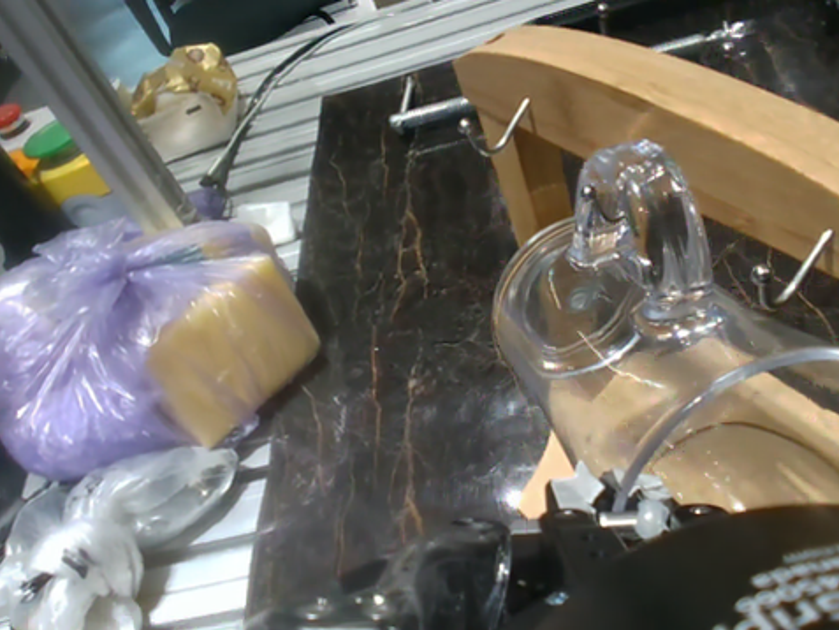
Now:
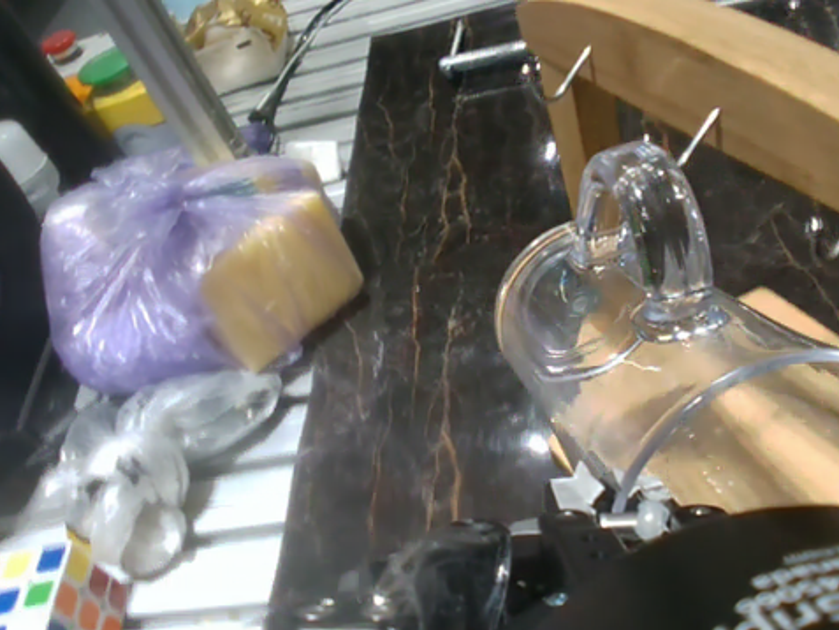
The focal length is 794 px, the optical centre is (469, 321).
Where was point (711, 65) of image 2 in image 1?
[646, 112]
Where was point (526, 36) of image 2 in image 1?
[466, 90]
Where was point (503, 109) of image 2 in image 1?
[454, 163]
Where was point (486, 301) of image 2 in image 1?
[447, 358]
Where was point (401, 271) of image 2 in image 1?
[360, 331]
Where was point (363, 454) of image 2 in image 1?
[325, 526]
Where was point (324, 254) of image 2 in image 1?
[278, 318]
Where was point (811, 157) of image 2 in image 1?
[754, 200]
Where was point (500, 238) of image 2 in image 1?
[458, 291]
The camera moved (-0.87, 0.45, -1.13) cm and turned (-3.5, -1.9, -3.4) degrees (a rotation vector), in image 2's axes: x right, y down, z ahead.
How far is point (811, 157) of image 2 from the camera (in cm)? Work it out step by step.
In image 1: (754, 200)
Lens distortion: small
Without the rotation = (754, 200) rotated by (3.5, 1.9, 3.4) degrees = (796, 166)
Shift in x = 796 − 811 = -15 px
Pixels from centre = 796 − 469 = 327 px
Depth = (focal length × move right − pixels from centre × move ahead) / shift = (794 × (-0.87) − 327 × (-1.13)) / (-15) = (-690.78 − (-369.51)) / (-15) = -321.27 / (-15) = 21.4 cm
